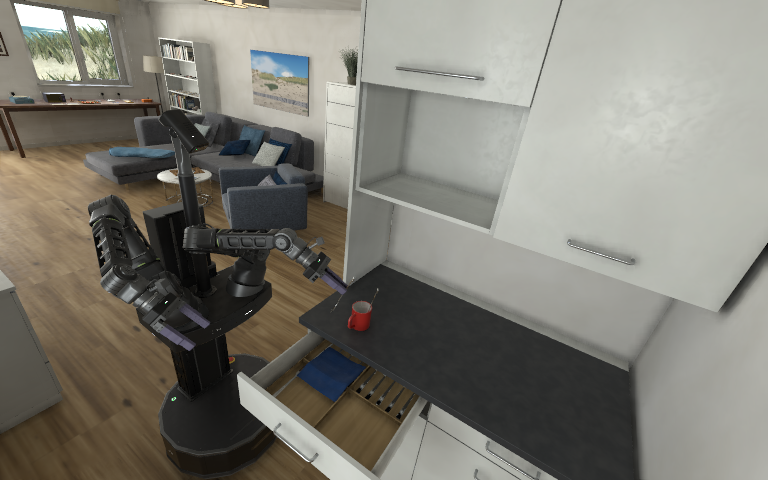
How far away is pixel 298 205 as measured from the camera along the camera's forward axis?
11.575 ft

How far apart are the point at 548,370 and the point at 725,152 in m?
0.87

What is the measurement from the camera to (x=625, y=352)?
1.35 metres

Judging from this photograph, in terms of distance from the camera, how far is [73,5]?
5479mm

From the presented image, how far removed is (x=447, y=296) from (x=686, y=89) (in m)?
1.12

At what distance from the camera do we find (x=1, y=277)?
5.222 feet

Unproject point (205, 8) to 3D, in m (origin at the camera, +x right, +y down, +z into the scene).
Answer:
(-2.957, -3.835, 5.542)

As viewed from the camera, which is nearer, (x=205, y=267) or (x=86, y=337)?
(x=205, y=267)

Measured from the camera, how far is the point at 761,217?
2.457 feet

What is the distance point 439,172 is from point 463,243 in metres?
0.35

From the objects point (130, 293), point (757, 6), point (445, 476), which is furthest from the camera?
point (445, 476)

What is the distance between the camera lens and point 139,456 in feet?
5.50

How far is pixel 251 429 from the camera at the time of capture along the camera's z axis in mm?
1607

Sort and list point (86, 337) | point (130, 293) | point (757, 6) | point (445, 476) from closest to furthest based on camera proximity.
point (757, 6) < point (130, 293) < point (445, 476) < point (86, 337)

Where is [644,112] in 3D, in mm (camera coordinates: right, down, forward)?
(620, -303, 796)

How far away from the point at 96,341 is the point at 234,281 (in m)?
1.61

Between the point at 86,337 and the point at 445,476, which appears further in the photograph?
the point at 86,337

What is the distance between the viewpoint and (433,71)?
3.263ft

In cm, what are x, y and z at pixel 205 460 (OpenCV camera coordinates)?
(-80.7, 99.6, 151.2)

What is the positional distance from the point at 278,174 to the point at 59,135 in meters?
5.08

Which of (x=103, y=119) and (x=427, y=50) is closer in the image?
(x=427, y=50)

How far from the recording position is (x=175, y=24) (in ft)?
19.96

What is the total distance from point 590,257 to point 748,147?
1.305 feet
